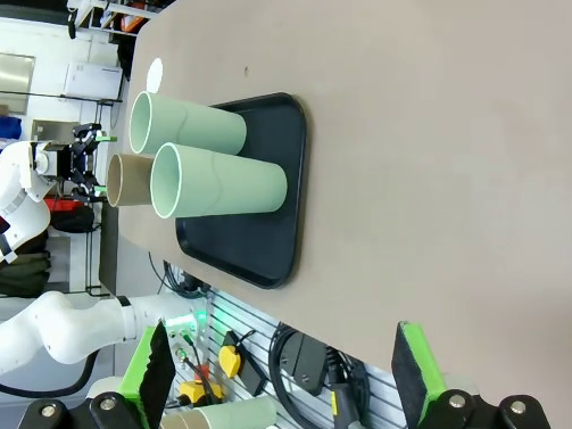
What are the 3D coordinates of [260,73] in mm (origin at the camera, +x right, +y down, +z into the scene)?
(-36, -211, 589)

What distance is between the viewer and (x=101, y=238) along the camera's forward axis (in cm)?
420.4

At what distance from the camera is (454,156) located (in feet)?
1.18

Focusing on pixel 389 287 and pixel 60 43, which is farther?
pixel 60 43

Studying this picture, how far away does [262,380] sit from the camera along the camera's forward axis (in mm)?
805

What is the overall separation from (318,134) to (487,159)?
21.9cm

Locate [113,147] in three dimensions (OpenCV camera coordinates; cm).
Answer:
(-179.8, -70.7, 399.5)

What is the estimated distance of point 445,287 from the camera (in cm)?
36.3

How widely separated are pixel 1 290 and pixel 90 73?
237.5 cm

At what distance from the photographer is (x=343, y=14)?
1.517 feet

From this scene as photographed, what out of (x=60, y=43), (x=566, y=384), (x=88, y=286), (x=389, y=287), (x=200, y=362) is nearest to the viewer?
(x=566, y=384)

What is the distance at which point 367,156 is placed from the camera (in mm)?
438

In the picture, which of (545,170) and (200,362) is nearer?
(545,170)

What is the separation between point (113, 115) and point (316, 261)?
13.624 feet

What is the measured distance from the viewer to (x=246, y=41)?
2.038 feet

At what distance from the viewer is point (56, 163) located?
0.69 m

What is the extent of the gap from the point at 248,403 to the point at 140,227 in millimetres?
483

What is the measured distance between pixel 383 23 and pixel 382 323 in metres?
0.33

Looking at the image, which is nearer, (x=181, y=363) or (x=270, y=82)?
(x=270, y=82)

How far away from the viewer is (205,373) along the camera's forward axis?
36.91 inches

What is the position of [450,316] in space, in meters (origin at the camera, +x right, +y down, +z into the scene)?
(0.155, 0.095, 0.357)

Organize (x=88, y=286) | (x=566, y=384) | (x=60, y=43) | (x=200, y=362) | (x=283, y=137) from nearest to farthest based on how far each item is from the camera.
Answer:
(x=566, y=384), (x=283, y=137), (x=200, y=362), (x=60, y=43), (x=88, y=286)

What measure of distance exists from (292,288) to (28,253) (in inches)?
153.23
